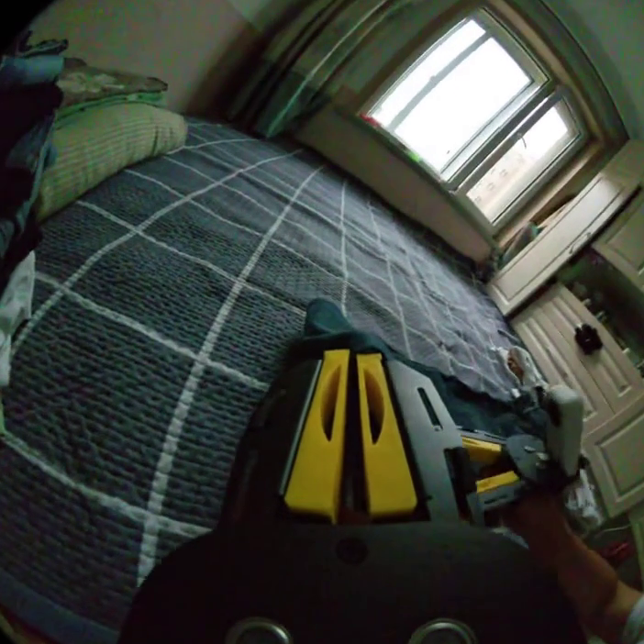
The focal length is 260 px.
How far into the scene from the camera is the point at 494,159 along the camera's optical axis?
2.100m

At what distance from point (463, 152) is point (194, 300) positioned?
3189 millimetres

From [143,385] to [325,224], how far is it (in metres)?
0.927

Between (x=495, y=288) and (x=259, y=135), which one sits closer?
(x=259, y=135)

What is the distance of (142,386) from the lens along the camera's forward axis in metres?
0.273

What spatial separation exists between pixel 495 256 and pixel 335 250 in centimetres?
262.4

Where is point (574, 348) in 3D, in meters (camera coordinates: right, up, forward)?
(2.006, -0.145, 1.440)

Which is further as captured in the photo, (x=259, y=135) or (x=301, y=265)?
(x=259, y=135)

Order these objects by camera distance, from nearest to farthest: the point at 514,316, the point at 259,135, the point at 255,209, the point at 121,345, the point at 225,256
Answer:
1. the point at 121,345
2. the point at 225,256
3. the point at 255,209
4. the point at 259,135
5. the point at 514,316

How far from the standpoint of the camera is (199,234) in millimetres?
547

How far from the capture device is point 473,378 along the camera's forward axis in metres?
0.916

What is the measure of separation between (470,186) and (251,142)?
7.367 ft

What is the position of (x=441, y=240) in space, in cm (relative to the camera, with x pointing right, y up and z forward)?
(124.9, 89.6, 253.3)

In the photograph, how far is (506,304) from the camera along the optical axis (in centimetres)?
218.1

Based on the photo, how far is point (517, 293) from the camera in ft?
6.909

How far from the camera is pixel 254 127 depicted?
62.75 inches

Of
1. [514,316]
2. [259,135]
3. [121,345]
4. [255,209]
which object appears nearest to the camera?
[121,345]

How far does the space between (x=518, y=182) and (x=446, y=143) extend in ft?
3.295

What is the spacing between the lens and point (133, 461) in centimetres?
21.2

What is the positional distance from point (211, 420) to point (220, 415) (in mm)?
15

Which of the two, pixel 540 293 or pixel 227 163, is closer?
pixel 227 163

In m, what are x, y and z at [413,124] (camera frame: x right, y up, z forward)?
(0.880, 2.135, 2.223)

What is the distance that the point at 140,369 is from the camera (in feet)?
0.936
